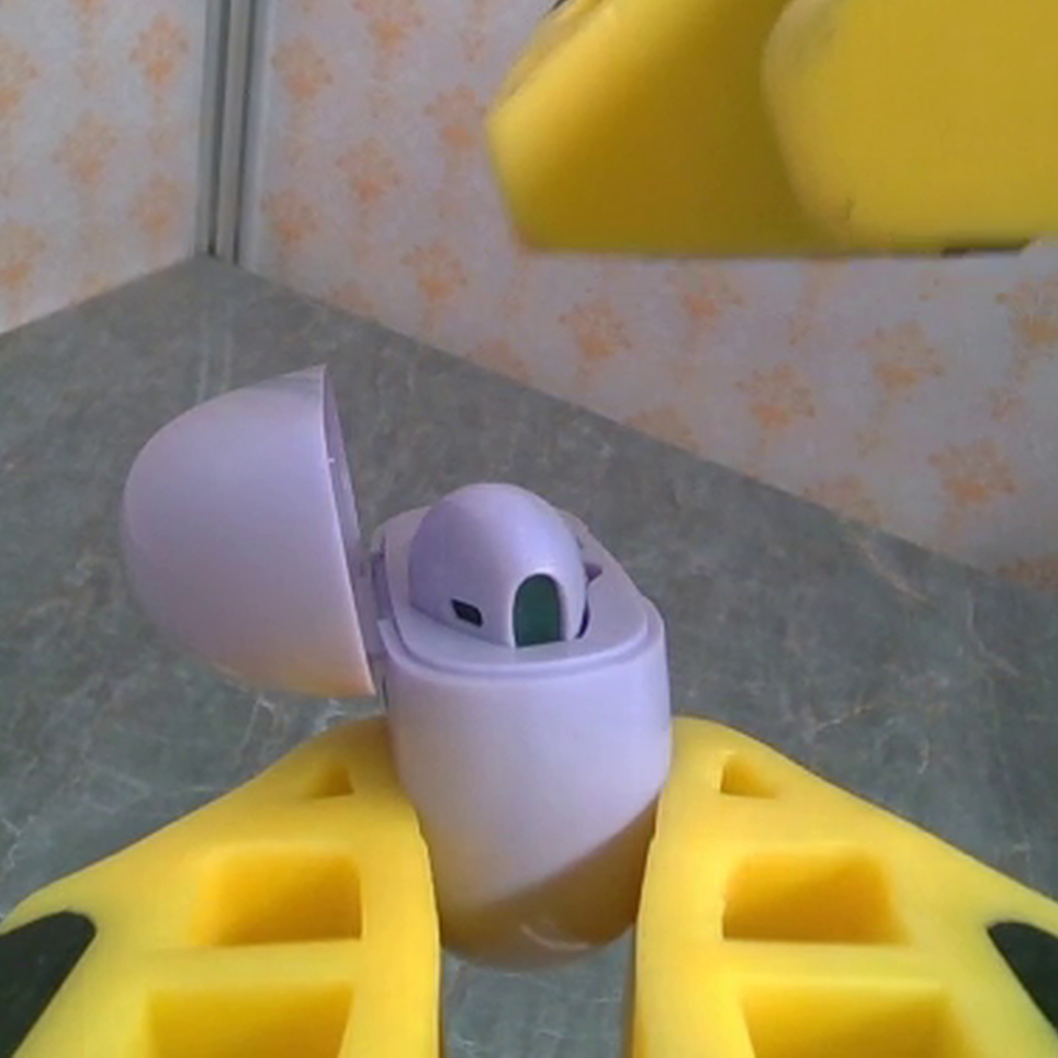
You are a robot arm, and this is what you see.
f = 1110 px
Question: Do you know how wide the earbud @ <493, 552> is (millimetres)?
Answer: About 13 millimetres.

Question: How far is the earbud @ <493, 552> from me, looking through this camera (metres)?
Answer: About 0.08 metres.

